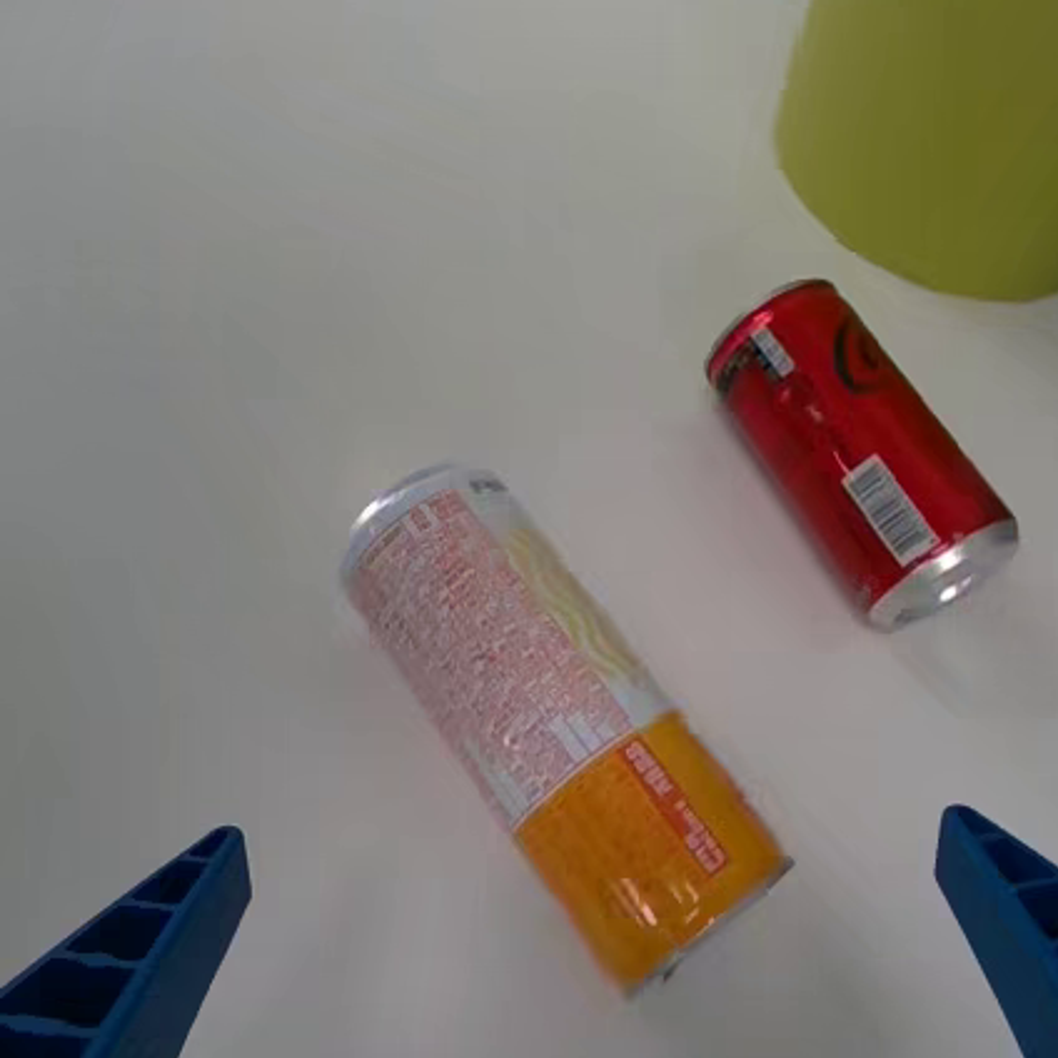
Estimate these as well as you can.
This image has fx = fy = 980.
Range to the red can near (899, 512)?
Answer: 0.279 m
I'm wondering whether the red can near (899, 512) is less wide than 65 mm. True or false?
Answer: true
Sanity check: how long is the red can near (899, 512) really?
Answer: 0.111 m
